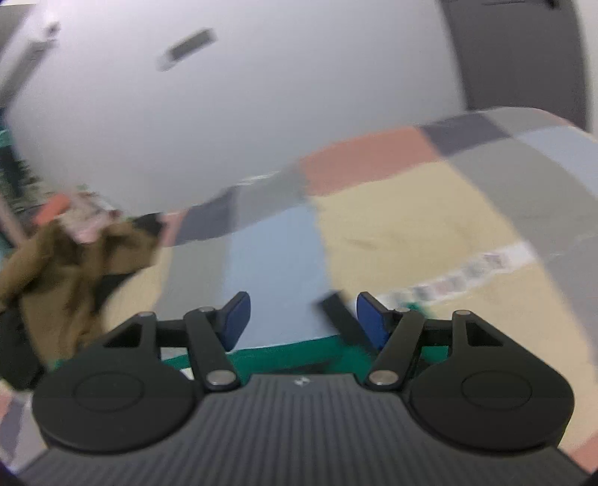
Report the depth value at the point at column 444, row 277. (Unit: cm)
24.9 centimetres

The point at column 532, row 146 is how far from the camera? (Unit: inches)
13.2 inches

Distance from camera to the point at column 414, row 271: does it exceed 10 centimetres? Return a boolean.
true

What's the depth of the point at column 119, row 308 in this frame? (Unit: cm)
47.5 centimetres

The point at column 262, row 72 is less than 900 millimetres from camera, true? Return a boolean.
false

